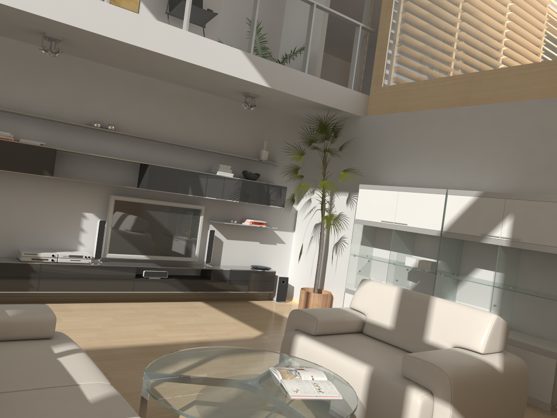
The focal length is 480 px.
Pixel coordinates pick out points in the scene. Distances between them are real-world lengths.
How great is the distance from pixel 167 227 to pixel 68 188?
1233 mm

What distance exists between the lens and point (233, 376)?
2.76m

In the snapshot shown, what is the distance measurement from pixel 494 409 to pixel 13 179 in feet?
15.9

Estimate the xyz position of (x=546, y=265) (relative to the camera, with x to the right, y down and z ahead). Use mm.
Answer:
(2430, 510, 4367)

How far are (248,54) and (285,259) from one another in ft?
10.4

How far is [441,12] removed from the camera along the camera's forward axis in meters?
5.69

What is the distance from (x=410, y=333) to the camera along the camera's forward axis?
3.57 meters

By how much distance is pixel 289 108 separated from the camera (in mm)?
6517

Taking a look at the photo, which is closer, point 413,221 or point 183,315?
point 413,221

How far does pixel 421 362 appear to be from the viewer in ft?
9.46

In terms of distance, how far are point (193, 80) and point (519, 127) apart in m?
3.56

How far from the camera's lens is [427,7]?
231 inches

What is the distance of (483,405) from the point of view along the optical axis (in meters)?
2.90

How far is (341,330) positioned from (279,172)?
3.62m

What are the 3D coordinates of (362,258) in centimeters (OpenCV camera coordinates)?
(103, 60, 592)

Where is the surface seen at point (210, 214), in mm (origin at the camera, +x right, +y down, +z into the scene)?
(-907, 76, 6459)

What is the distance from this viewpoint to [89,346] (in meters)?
4.03

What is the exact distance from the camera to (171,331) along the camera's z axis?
4.78 metres

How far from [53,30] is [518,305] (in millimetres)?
5036

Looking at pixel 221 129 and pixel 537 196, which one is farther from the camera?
pixel 221 129

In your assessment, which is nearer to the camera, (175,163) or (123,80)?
(123,80)

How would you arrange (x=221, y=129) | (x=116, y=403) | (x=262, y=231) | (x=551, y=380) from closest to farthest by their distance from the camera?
1. (x=116, y=403)
2. (x=551, y=380)
3. (x=221, y=129)
4. (x=262, y=231)

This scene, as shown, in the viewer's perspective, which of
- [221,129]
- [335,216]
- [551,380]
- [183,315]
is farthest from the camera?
[221,129]
